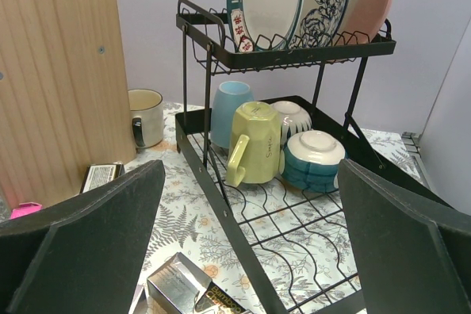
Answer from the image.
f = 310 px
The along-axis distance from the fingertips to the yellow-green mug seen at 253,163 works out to 17.7 cm.
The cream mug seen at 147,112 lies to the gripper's left.
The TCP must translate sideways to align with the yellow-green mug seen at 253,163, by 0.2 cm to the right.
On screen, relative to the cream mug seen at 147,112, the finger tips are lower.
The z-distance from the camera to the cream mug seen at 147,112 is 54.0 cm.
